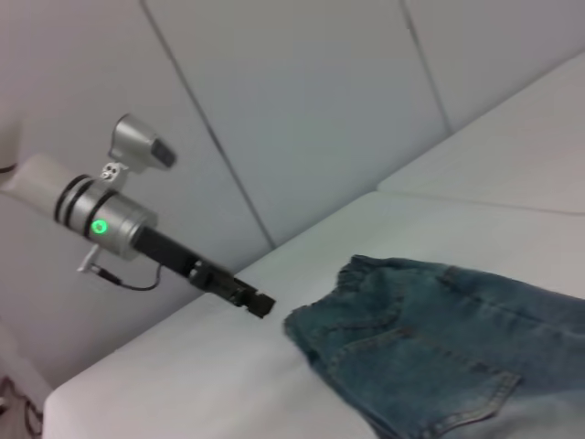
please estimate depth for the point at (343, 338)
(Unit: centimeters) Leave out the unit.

52.2

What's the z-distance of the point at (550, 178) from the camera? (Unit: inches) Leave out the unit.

26.4

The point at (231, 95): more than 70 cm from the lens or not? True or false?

True

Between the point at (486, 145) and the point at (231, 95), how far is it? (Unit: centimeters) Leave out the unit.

40.8

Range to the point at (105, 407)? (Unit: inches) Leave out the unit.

27.0

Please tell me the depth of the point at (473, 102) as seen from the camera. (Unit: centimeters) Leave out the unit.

101.2

